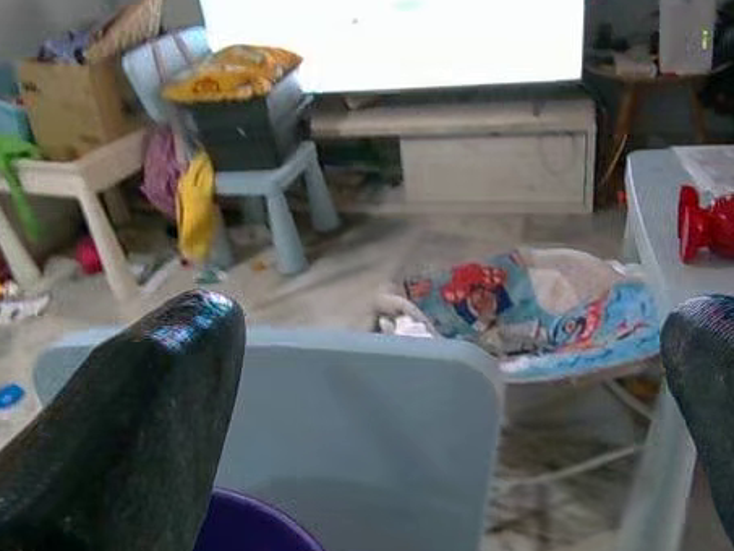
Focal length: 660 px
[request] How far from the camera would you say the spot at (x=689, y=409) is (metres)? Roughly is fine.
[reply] About 0.10 m
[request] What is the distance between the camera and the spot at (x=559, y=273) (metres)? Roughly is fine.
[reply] About 1.24 m
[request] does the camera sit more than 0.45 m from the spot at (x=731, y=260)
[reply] Yes
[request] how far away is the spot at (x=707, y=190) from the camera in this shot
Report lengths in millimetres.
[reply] About 934 mm
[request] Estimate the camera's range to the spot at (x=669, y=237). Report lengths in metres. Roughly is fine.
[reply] About 0.85 m
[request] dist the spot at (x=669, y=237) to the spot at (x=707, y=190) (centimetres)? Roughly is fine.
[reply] About 15 cm
